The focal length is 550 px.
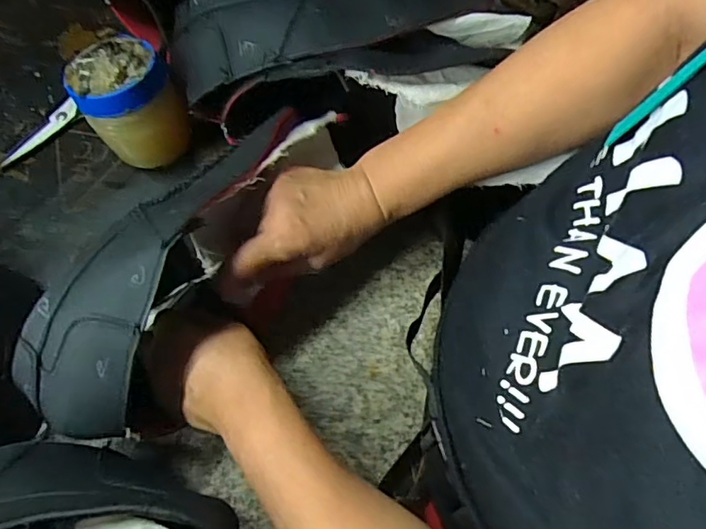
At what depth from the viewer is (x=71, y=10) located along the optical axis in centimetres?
59.9

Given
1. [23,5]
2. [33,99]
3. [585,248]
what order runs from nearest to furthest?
[585,248] → [33,99] → [23,5]

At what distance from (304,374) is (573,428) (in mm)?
265

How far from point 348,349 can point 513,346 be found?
0.192 metres

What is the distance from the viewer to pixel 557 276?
0.876ft

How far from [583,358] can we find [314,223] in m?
0.213

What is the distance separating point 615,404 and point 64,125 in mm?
536

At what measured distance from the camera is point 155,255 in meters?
0.327

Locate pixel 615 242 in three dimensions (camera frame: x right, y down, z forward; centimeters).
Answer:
(11.1, -0.9, 23.2)

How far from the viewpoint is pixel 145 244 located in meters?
0.333

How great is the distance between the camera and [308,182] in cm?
39.2

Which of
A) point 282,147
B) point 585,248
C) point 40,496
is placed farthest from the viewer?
point 282,147

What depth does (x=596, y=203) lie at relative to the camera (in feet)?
0.877

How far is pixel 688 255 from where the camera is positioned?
0.188 metres

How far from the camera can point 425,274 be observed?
457 millimetres

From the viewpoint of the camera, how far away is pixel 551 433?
0.701 feet

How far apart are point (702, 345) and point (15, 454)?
0.374 meters

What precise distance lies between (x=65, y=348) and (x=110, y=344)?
1.34 inches

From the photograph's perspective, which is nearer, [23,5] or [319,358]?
[319,358]

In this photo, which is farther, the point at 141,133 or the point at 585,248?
the point at 141,133

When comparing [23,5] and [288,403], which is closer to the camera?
[288,403]

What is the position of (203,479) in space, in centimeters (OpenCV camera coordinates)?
(-11.3, 16.2, 41.2)

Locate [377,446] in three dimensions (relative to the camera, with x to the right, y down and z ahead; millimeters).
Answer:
(18, 138, 415)
